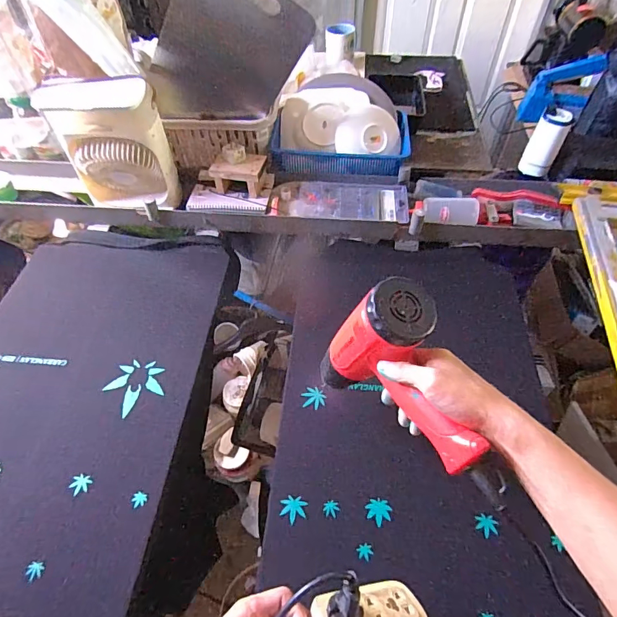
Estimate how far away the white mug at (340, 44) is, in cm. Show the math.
Opposite edges: (336, 23), (336, 64)
True span: about 12.8 cm
Apparent span = 64 - 23 = 41 px
Focal length: about 420 px
Distance from the camera = focal length * true span / apparent span = 420 * 12.8 / 41 = 131.1 cm
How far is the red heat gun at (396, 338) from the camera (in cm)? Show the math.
Opposite edges: (334, 335), (490, 448)
True span: about 20.4 cm
Apparent span = sqrt((490 - 334)^2 + (448 - 335)^2) = 193 px
Distance from the camera = focal length * true span / apparent span = 420 * 20.4 / 193 = 44.4 cm
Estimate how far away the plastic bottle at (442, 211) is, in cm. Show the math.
Opposite edges: (412, 210), (479, 213)
True span: about 14.2 cm
Apparent span = sqrt((479 - 412)^2 + (213 - 210)^2) = 67 px
Distance from the camera = focal length * true span / apparent span = 420 * 14.2 / 67 = 89.0 cm
